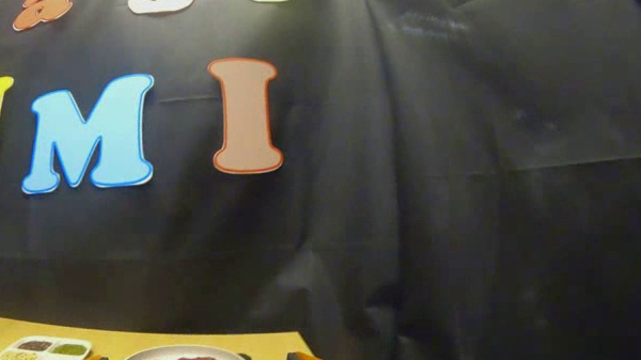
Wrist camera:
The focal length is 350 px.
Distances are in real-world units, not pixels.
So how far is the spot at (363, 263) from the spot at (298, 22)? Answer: About 51.7 cm
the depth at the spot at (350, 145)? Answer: About 64.8 cm
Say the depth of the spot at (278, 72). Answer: About 61.9 cm
